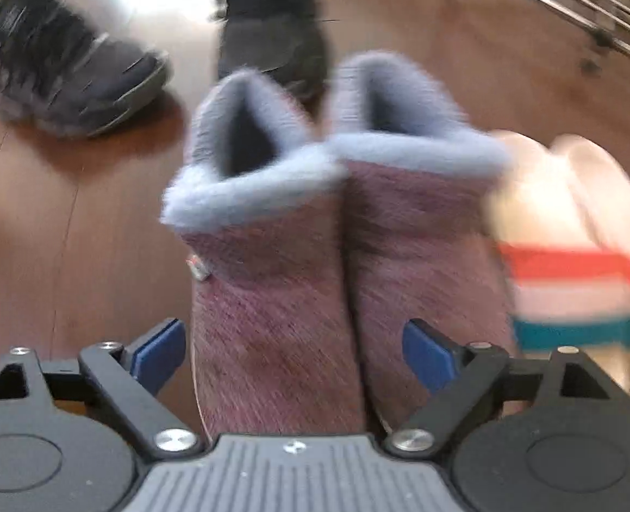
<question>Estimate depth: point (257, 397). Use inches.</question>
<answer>6.9 in.</answer>
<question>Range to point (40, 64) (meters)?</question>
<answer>0.287 m.</answer>
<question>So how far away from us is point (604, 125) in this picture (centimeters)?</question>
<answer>33.1 cm.</answer>
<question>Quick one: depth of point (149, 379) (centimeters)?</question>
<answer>9.7 cm.</answer>
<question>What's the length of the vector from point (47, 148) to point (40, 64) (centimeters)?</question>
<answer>8.4 cm.</answer>
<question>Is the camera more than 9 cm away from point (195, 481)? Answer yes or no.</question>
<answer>No.</answer>
